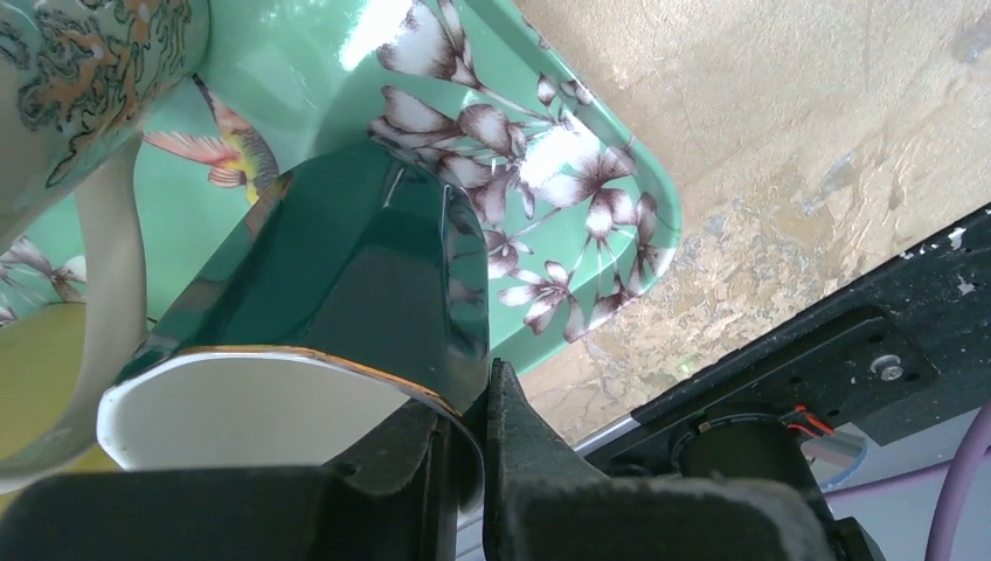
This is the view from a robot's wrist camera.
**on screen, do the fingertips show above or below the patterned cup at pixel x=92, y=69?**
below

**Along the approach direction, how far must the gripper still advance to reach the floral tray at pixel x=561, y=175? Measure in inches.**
3.0 inches

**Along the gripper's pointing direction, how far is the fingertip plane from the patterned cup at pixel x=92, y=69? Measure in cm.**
2.0 centimeters

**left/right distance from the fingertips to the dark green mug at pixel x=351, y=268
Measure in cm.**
2.7 centimeters left

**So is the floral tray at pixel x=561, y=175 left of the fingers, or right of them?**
right

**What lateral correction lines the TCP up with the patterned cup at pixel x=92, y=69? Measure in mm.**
76 millimeters left

